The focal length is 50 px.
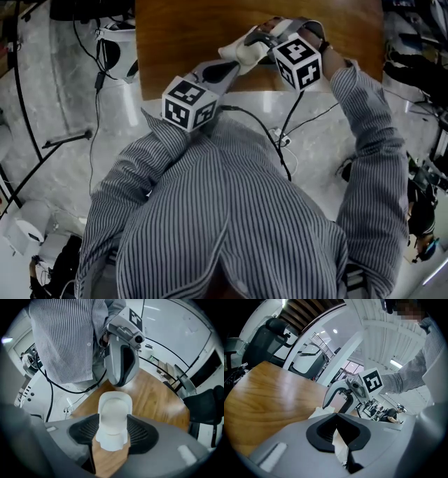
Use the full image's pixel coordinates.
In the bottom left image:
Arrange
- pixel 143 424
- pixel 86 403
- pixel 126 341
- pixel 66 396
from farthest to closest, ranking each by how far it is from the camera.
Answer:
1. pixel 66 396
2. pixel 86 403
3. pixel 126 341
4. pixel 143 424

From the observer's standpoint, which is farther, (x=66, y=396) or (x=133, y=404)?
(x=66, y=396)

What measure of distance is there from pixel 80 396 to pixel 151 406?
58.07 inches

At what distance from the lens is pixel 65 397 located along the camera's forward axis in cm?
122.2

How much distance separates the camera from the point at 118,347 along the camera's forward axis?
77 millimetres

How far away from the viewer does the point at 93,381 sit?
1.141 ft

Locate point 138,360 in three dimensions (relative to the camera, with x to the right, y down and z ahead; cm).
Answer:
(5.7, -6.2, 10.5)

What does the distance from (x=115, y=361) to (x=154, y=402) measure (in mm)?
244

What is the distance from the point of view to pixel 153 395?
0.696 ft

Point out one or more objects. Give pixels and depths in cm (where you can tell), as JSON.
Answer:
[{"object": "wooden tabletop", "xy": [157, 397], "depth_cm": 20.7}, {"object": "black office chair", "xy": [206, 407]}, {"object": "soap", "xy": [112, 414]}]

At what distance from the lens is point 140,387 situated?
22.9 cm

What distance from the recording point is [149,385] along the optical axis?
9.32 inches

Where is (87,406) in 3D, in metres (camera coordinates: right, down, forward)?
(-0.095, 0.068, 0.184)

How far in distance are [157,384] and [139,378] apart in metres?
0.11

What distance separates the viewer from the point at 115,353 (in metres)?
0.08

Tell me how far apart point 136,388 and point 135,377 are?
65 millimetres

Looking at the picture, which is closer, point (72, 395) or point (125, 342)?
point (125, 342)

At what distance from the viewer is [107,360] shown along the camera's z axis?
8.3cm
